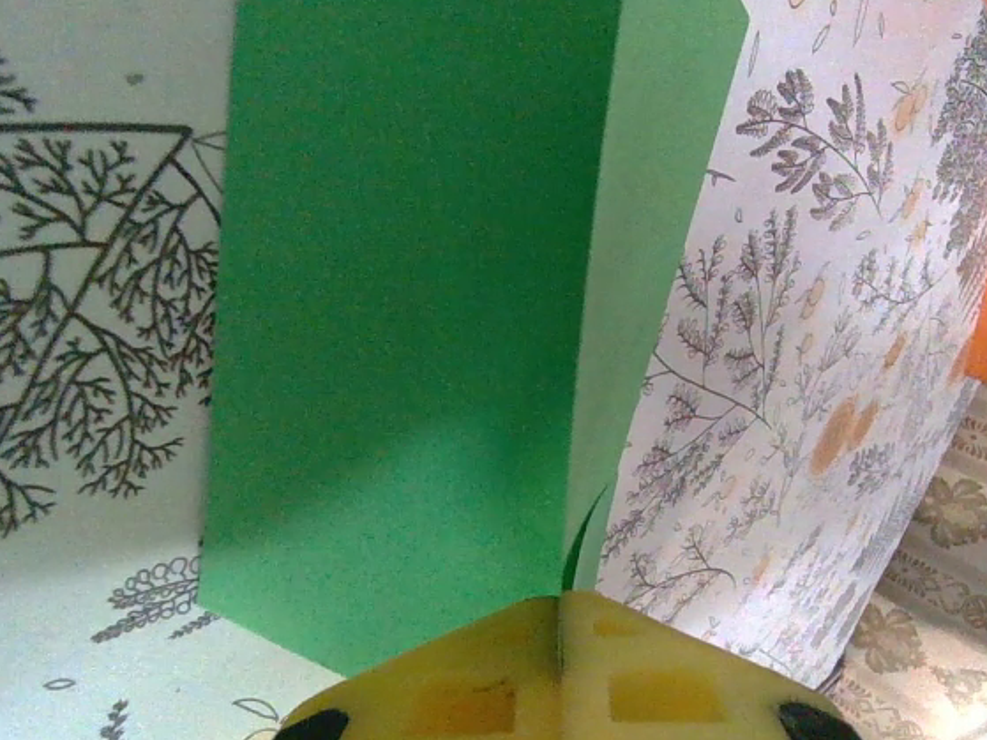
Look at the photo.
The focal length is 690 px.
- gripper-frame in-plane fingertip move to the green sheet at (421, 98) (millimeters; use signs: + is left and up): (15, 67)
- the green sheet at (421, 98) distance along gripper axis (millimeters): 6
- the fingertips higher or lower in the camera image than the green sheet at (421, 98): lower
